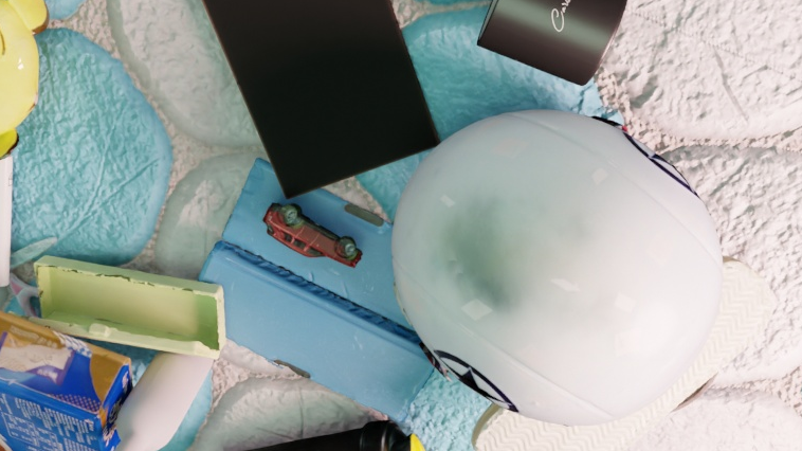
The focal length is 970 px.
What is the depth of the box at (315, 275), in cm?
87.9
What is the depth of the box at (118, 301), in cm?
89.1
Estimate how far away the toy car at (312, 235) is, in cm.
83.2
